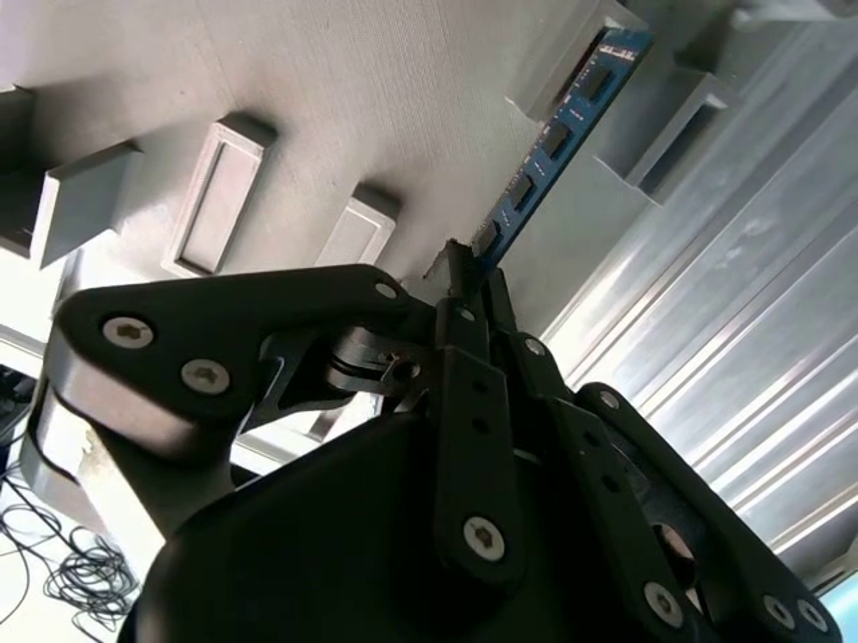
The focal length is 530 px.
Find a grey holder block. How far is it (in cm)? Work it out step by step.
Location: (231, 160)
Opposite edges: (191, 187), (242, 209)
Size in pixels = sqrt((242 - 191)**2 + (209 - 187)**2) = 56 px
Real size ~ 1.7 cm
Distance from the camera = focal length * real size / size in pixels = 530 * 1.7 / 56 = 16.1 cm
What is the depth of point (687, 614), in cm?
6.7
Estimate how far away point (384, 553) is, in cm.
6.6
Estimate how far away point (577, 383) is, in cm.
23.1
